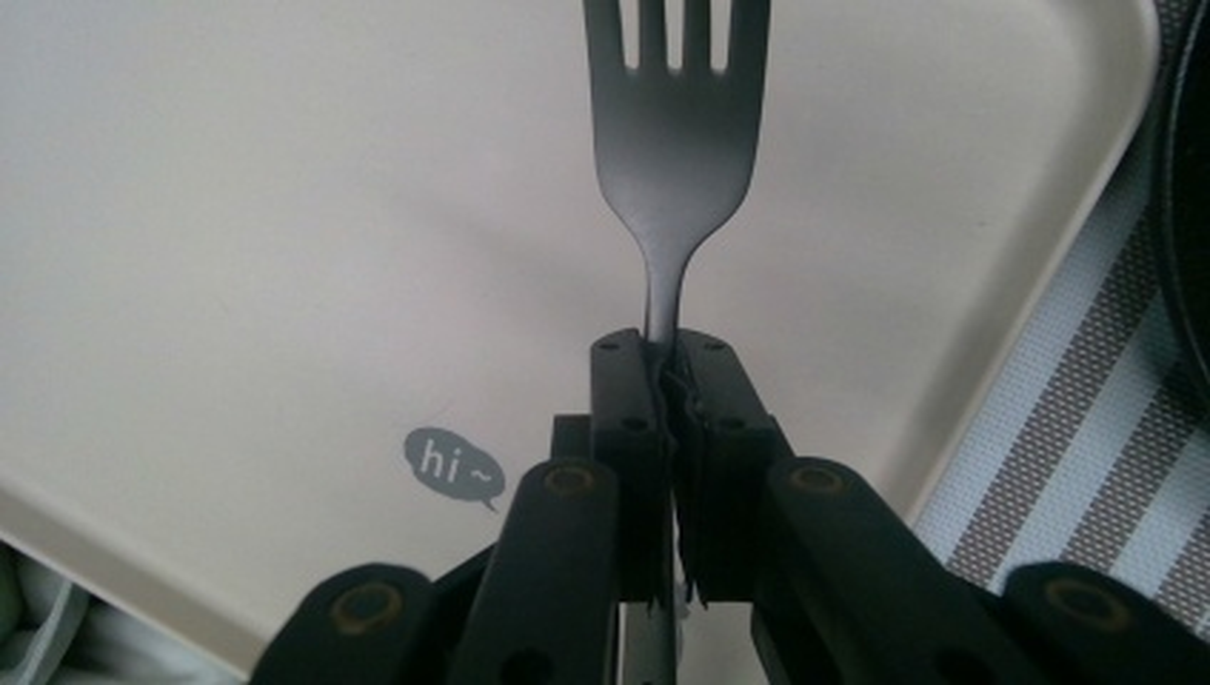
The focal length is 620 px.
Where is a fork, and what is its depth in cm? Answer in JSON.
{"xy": [674, 115], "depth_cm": 8.9}
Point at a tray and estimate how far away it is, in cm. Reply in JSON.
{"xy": [321, 272], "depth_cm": 18.5}
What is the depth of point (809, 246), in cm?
16.2
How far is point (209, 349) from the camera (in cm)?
19.3
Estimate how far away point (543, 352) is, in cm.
17.6
